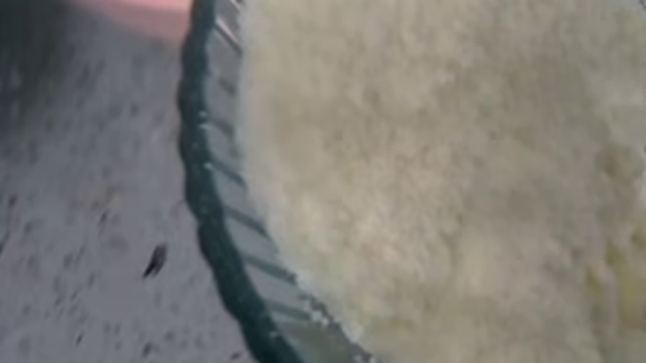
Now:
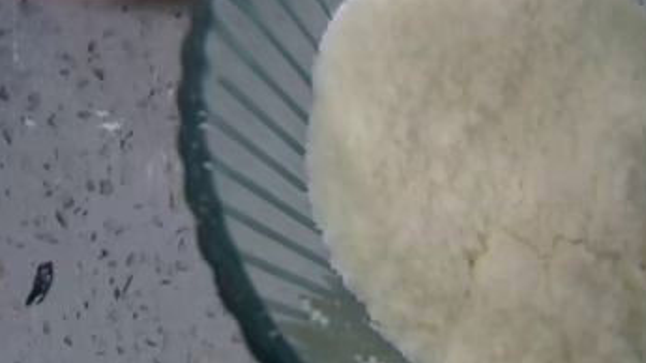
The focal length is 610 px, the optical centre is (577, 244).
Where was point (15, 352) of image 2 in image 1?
[133, 313]
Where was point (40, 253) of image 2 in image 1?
[157, 236]
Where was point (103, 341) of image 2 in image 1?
[203, 311]
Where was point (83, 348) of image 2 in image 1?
[186, 315]
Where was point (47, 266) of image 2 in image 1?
[162, 247]
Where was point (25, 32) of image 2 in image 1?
[157, 61]
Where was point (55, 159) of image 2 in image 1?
[174, 165]
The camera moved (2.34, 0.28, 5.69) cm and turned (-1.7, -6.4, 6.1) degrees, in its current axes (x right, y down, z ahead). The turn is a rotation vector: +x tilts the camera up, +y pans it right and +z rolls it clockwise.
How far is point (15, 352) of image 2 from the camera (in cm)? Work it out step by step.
In image 1: (133, 313)
Lens distortion: too large to triangulate
Depth by eye ≈ 14.8 cm
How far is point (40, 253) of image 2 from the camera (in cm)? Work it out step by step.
In image 1: (157, 236)
Lens distortion: too large to triangulate
Depth by eye ≈ 15.3 cm
